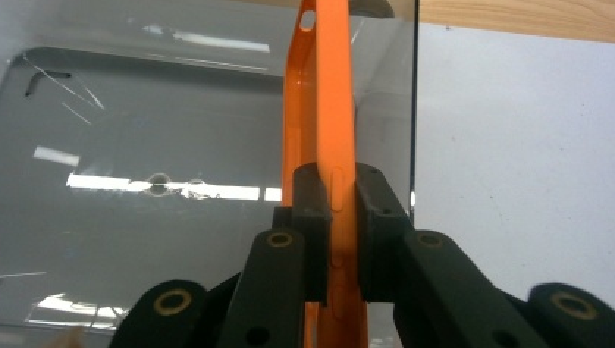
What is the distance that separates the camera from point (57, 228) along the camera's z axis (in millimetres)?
178

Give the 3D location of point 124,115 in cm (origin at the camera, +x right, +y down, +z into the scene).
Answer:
(-11.5, -3.7, 19.9)

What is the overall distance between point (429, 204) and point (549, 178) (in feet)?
0.28

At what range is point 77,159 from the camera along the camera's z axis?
18.9 centimetres

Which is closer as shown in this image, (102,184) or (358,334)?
(358,334)

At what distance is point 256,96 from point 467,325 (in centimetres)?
18.6

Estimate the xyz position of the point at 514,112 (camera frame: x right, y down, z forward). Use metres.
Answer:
(0.143, -0.043, 0.219)

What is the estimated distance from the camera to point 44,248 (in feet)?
0.57

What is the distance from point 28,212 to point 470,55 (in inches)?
11.82

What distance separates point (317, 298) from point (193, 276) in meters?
0.12

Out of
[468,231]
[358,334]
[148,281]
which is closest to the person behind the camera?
[358,334]

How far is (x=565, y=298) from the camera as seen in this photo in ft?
0.18

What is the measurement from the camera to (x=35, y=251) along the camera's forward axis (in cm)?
17.4

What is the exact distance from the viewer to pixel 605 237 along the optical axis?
201 mm

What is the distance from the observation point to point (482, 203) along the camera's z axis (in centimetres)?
20.1

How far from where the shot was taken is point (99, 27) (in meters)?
0.21

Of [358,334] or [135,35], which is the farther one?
[135,35]

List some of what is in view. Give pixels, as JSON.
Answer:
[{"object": "clear box", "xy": [143, 146]}, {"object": "orange phone case", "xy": [319, 109]}]
